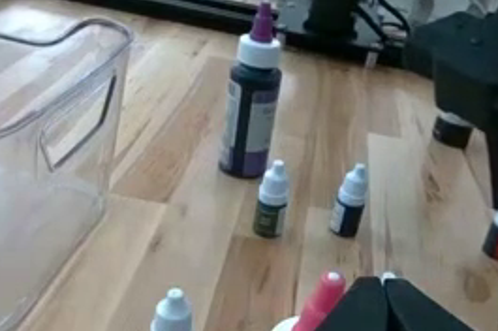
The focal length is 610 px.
Quick one: tapping the purple bottle at <252, 89> to move it farther from the white cap at <173, 311>. left or right side, as seen in the image? left
If a ripple spread out evenly in all directions from the camera, which object would it pass first, the white cap at <173, 311> or the small bottle at <354, 190>? the white cap
From the camera's view, which side of the purple bottle at <252, 89> should you push, right or left, to slide it away from the white cap at <173, 311>? left
